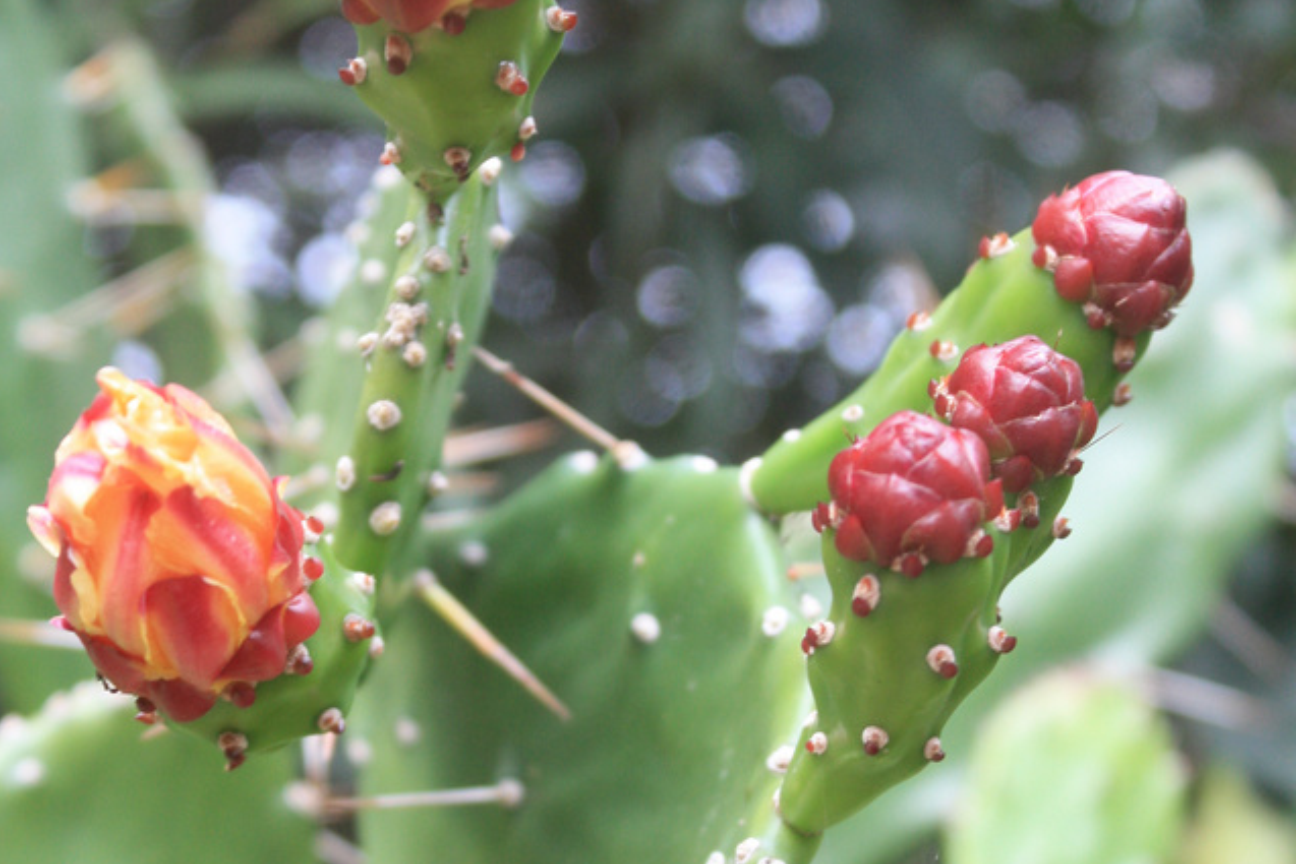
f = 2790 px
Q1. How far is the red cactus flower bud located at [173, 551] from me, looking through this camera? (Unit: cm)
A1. 25.2 centimeters.

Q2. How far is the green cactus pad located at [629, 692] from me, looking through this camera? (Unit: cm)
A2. 33.8 centimeters.

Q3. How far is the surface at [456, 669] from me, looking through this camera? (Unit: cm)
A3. 37.1 centimeters.

